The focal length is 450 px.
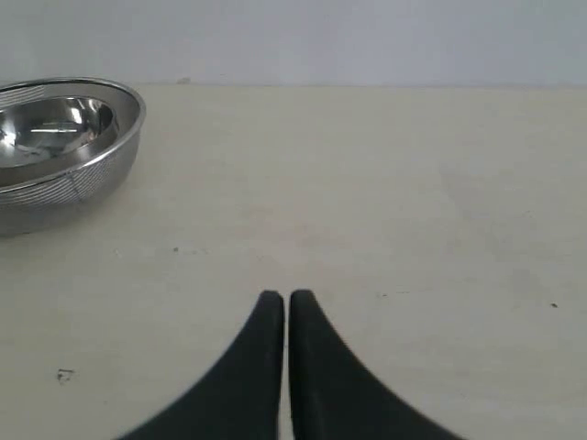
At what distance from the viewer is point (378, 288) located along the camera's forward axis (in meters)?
0.352

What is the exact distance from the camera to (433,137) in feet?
1.788

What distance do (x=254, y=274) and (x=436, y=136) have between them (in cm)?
30.5

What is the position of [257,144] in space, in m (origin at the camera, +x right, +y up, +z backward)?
(-0.042, 0.066, -0.537)

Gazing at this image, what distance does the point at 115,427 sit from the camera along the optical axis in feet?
0.878

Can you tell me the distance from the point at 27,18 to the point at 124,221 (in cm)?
39.9

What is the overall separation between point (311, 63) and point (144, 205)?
0.330 m

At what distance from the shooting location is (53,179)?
35.5 cm

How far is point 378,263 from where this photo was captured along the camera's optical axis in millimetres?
373

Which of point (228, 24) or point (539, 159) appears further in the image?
point (228, 24)

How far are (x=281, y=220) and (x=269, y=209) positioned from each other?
0.020 metres

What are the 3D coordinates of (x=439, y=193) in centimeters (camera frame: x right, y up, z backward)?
(14.6, 0.6, -45.1)

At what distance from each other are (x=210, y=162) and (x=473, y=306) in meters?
0.307

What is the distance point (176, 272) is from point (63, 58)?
1.515 ft

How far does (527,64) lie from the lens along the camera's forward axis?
24.73 inches

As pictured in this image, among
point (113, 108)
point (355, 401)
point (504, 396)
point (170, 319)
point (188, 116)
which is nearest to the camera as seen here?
point (355, 401)

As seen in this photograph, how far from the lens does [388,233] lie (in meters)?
0.404

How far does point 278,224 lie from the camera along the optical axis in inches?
16.42

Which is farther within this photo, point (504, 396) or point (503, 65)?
point (503, 65)

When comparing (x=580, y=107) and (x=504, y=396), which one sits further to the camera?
(x=580, y=107)

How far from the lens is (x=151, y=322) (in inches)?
12.98

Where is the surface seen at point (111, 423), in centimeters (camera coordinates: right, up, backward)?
(-10.7, -13.2, -27.0)

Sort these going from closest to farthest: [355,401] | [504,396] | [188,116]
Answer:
[355,401], [504,396], [188,116]
